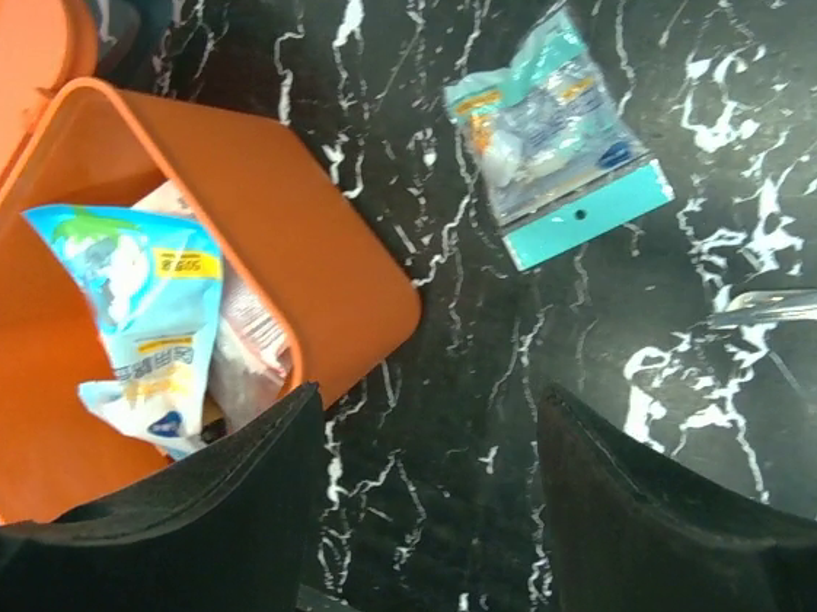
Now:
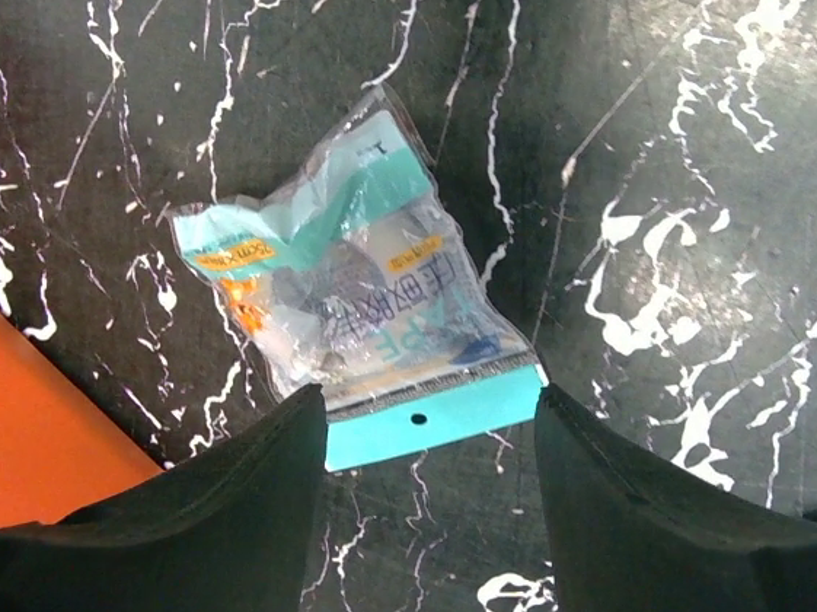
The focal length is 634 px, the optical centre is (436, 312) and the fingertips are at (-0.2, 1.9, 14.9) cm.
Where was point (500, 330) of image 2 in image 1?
[629, 137]
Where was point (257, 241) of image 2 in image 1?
[491, 91]
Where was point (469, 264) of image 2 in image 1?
[609, 98]
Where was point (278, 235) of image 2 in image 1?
[503, 85]
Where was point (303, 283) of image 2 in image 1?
[514, 115]
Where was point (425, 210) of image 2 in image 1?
[583, 63]
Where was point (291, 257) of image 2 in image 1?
[509, 95]
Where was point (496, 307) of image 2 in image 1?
[627, 126]
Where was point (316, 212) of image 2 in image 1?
[524, 69]
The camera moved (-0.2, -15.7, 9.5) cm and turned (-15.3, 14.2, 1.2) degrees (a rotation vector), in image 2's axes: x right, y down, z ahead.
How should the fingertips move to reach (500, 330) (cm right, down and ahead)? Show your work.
Same point in image 1: (629, 137)
Lens distortion: small
With the camera's turn undone = (629, 137) rotated by (15.3, -14.2, -1.2) degrees = (472, -55)
Parallax in y = -55 - 330 = -385 px
Pixels from centre = -55 - 312 = -367 px
Depth = (focal length * move down - pixels from centre * move ahead) / parallax = (634 * (-15.7) - (-367) * 9.5) / (-385) = (-9953.8 - (-3486.5)) / (-385) = -6467.3 / (-385) = 16.8 cm
Right of the camera = (x - centre x) * depth / focal length = (500 - 436) * 16.8 / 634 = 1.7 cm
Down from the camera = (y - centre y) * depth / focal length = (330 - 312) * 16.8 / 634 = 0.5 cm
From the fingertips = (right, down, depth) - fingertips = (1.7, 0.5, 16.8) - (-0.2, 1.9, 14.9) = (1.9, -1.4, 1.9) cm
Between the fingers? no
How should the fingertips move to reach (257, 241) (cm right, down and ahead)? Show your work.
Same point in image 1: (491, 91)
Lens distortion: small
With the camera's turn undone = (491, 91) rotated by (15.3, -14.2, -1.2) degrees = (321, -128)
Parallax in y = -128 - 241 = -369 px
Pixels from centre = -128 - 312 = -440 px
Depth = (focal length * move down - pixels from centre * move ahead) / parallax = (634 * (-15.7) - (-440) * 9.5) / (-369) = (-9953.8 - (-4180)) / (-369) = -5773.8 / (-369) = 15.6 cm
Right of the camera = (x - centre x) * depth / focal length = (257 - 436) * 15.6 / 634 = -4.4 cm
Down from the camera = (y - centre y) * depth / focal length = (241 - 312) * 15.6 / 634 = -1.7 cm
From the fingertips = (right, down, depth) - fingertips = (-4.4, -1.7, 15.6) - (-0.2, 1.9, 14.9) = (-4.2, -3.6, 0.7) cm
Between the fingers? no
